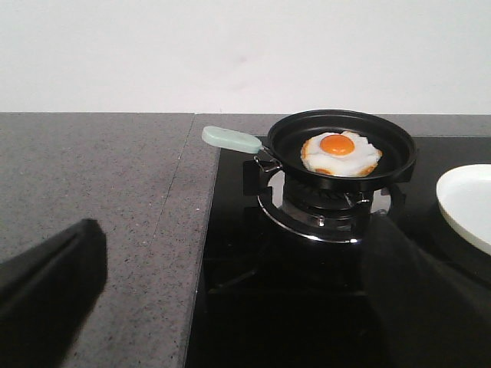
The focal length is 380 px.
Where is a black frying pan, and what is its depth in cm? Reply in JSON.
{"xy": [288, 134], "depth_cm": 48.7}
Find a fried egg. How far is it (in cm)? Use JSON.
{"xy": [345, 153], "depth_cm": 43.2}
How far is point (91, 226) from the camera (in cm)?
9.1
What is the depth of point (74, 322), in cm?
8.3
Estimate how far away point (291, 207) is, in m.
0.448
